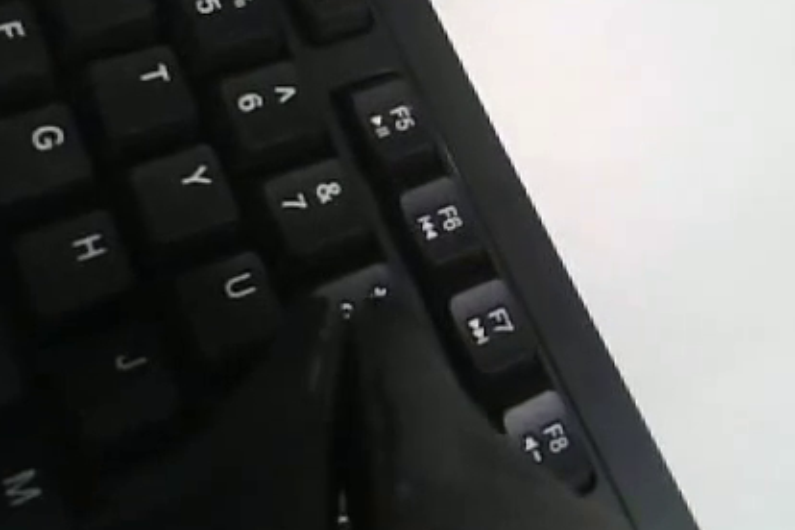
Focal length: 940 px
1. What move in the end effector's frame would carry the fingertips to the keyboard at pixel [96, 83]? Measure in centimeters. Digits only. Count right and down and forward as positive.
[-3.9, -3.1, 4.5]
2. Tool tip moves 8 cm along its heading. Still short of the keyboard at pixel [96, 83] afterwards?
no
